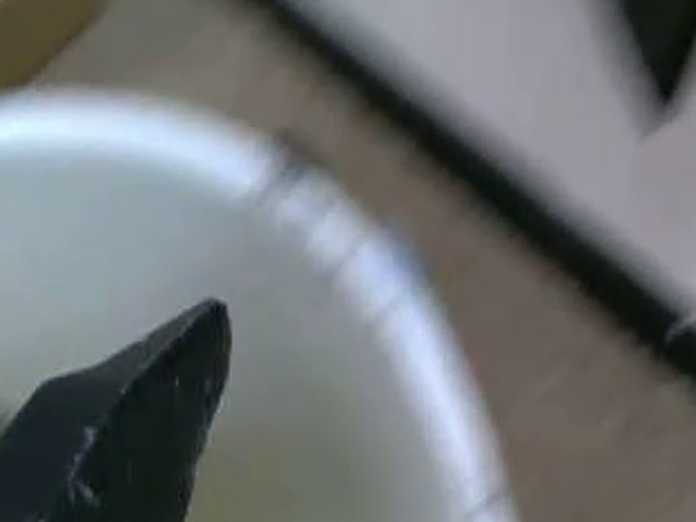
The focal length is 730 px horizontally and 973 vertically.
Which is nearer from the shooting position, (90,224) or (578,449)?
(90,224)

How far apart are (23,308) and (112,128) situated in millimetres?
67

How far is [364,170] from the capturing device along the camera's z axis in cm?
54.1

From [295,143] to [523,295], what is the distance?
0.189 metres

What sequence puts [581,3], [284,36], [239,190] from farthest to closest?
[284,36]
[581,3]
[239,190]

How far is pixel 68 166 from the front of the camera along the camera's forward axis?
9.74 inches

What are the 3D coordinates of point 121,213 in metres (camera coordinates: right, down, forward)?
(-0.073, -0.012, 0.254)

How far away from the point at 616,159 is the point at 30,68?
44.4 centimetres

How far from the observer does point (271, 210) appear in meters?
0.229

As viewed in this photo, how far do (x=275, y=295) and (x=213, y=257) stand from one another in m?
0.023

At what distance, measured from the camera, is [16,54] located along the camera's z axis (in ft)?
1.948

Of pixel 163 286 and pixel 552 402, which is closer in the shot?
pixel 163 286

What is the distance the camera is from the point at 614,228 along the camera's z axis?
0.483 metres

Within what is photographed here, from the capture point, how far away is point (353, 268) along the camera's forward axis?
8.38 inches

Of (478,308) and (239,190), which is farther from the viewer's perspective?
(478,308)

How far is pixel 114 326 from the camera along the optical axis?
0.915ft

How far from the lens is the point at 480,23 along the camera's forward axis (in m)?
0.482

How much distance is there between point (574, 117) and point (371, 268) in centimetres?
29.5

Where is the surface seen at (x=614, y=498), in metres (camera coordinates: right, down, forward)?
(0.169, 0.113, 0.438)

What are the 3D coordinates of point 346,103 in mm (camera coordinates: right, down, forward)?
(1, -90, 567)

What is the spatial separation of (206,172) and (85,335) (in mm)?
80

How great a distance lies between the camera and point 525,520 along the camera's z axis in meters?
0.438

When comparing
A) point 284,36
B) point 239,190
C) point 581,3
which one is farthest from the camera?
point 284,36
